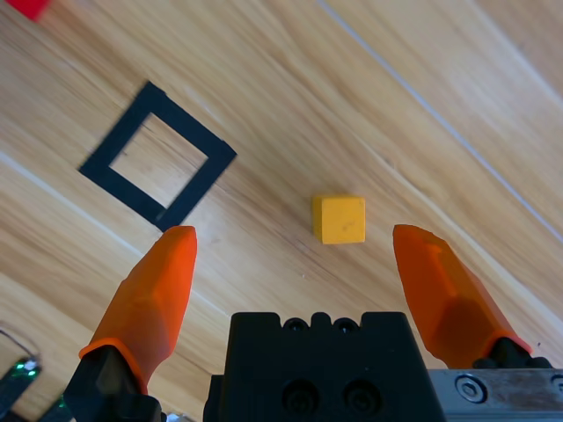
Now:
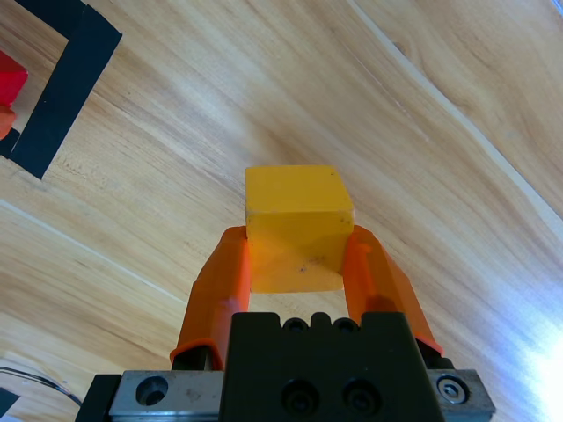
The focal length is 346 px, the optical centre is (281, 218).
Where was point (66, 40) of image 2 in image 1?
[206, 157]
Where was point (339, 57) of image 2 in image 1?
[355, 166]
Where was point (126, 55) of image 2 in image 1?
[238, 164]
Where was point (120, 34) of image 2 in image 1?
[237, 154]
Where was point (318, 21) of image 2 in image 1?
[343, 148]
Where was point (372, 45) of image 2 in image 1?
[372, 160]
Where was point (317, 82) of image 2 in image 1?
[343, 179]
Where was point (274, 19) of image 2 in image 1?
[320, 147]
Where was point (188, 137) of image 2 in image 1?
[268, 210]
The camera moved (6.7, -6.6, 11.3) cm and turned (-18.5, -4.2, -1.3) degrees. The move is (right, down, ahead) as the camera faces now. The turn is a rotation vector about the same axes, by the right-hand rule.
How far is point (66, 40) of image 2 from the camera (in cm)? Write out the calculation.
Match in image 1: (206, 157)
Lens distortion: small
Corrected for the turn = (206, 157) rotated by (18.5, 4.2, 1.3) degrees = (228, 30)
Parallax in x = 228 − 66 = 162 px
Pixels from centre = 228 − 281 = -53 px
Depth = (focal length × move right − pixels from centre × move ahead) ÷ parallax = (346 × 6.7 − (-53) × 11.3) ÷ 162 = (2318.2 − (-598.9)) ÷ 162 = 2917.1 ÷ 162 = 18.0 cm
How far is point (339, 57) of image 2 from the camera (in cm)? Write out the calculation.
Match in image 1: (355, 166)
Lens distortion: small
Corrected for the turn = (355, 166) rotated by (18.5, 4.2, 1.3) degrees = (395, 41)
Parallax in x = 395 − 339 = 56 px
Pixels from centre = 395 − 281 = 114 px
Depth = (focal length × move right − pixels from centre × move ahead) ÷ parallax = (346 × 6.7 − 114 × 11.3) ÷ 56 = (2318.2 − 1288.2) ÷ 56 = 1030 ÷ 56 = 18.4 cm
